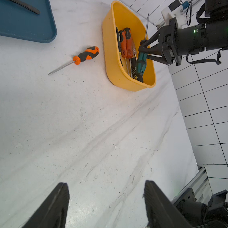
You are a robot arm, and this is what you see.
For the fingertips to meet the teal-handled screwdriver at (140, 64), what sideways, vertical and forward/back shift is required? Roughly is fine.

11 centimetres right, 2 centimetres up and 33 centimetres forward

